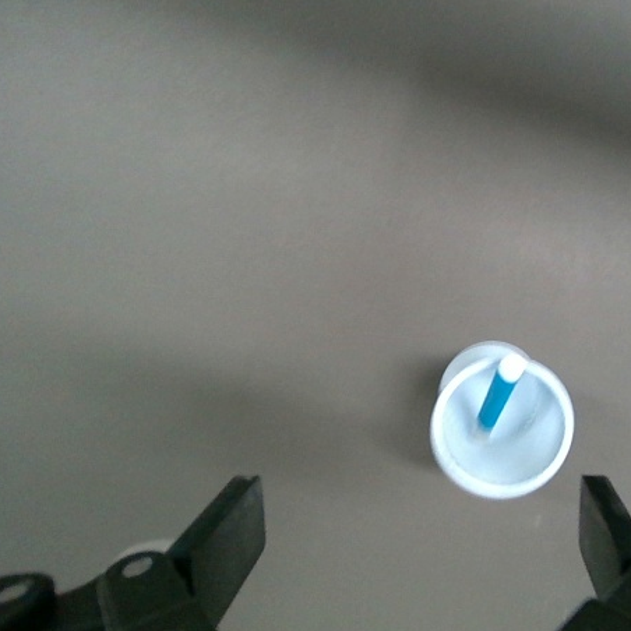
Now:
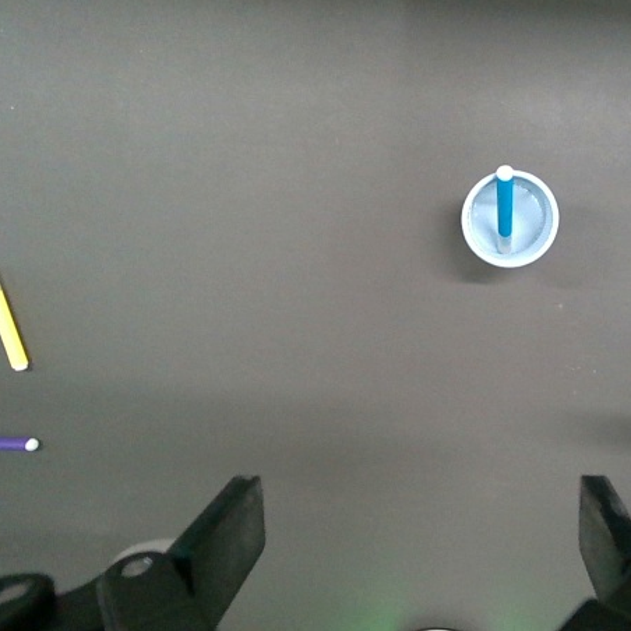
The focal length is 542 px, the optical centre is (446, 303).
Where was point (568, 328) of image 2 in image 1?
[543, 552]
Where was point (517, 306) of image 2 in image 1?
[480, 510]
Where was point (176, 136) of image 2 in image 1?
[54, 180]
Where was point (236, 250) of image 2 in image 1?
[104, 356]
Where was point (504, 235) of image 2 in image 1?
[486, 424]
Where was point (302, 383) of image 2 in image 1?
hidden
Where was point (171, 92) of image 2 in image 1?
[61, 120]
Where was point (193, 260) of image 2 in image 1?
[36, 356]
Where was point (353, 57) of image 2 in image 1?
[331, 136]
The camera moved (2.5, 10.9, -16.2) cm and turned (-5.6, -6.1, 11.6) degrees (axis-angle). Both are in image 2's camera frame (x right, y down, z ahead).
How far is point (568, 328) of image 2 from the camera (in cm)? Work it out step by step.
Same point in image 1: (543, 552)
Lens distortion: small
Corrected for the turn = (543, 552) rotated by (5.6, 6.1, -11.6) degrees = (642, 467)
Shift in y = 467 − 328 = 139 px
Pixels from centre = 467 − 303 = 164 px
Depth = (focal length × move down − pixels from centre × move ahead) ÷ shift = (542 × 10.9 − 164 × (-16.2)) ÷ 139 = (5907.8 − (-2656.8)) ÷ 139 = 8564.6 ÷ 139 = 61.6 cm
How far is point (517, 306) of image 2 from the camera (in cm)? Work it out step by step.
Same point in image 1: (480, 510)
Lens distortion: small
Corrected for the turn = (480, 510) rotated by (5.6, 6.1, -11.6) degrees = (572, 438)
Shift in y = 438 − 306 = 132 px
Pixels from centre = 438 − 303 = 135 px
Depth = (focal length × move down − pixels from centre × move ahead) ÷ shift = (542 × 10.9 − 135 × (-16.2)) ÷ 132 = (5907.8 − (-2187)) ÷ 132 = 8094.8 ÷ 132 = 61.3 cm
